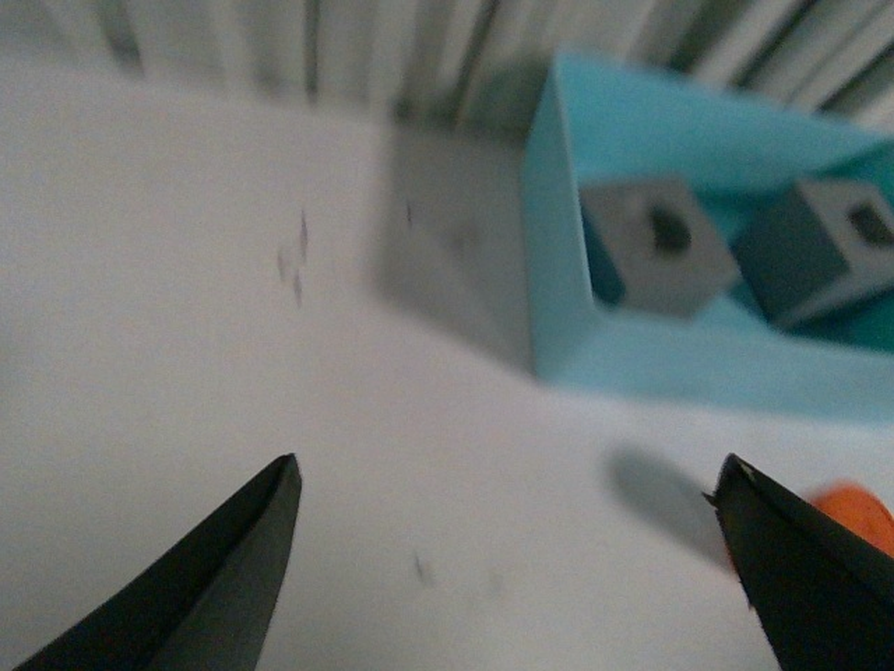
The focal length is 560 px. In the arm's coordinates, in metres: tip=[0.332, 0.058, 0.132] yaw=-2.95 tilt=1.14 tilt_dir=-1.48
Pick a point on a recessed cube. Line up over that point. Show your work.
Recessed cube: pixel (660, 257)
Spot straight below the gripper: (352, 629)
Error right in the image ≈ 0.167 m
Error up in the image ≈ 0.214 m
Image right, in the arm's axes = (cos(yaw), sin(yaw)) = (cos(-2.95), sin(-2.95)) = (-0.982, -0.190)
Image up, in the arm's axes = (-sin(yaw), cos(yaw)) = (0.190, -0.982)
Move = error right × image right + error up × image up = 0.167 × (-0.982, -0.190) + 0.214 × (0.190, -0.982) = (-0.123, -0.242) m
Target = tip + move = (0.332, 0.058) + (-0.123, -0.242) = (0.209, -0.184) m
Length of the move = √((-0.123)² + (-0.242)²) = 0.271 m
Lined up before the move (within 0.02 m)? 0.271 ≥ 0.02, so no
